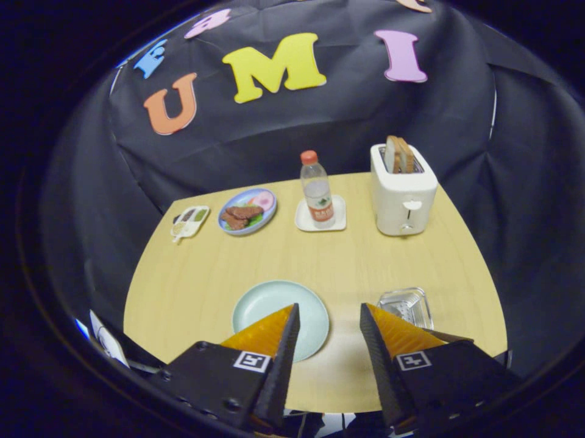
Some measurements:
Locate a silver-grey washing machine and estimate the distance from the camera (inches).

not found

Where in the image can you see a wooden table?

351,261

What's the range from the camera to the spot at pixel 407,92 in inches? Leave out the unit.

17.5

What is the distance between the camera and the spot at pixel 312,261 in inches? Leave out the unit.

17.1

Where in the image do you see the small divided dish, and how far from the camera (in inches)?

189,221, 25.9 in

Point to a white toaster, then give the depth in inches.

403,194, 12.5 in

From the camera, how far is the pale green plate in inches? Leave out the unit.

14.6

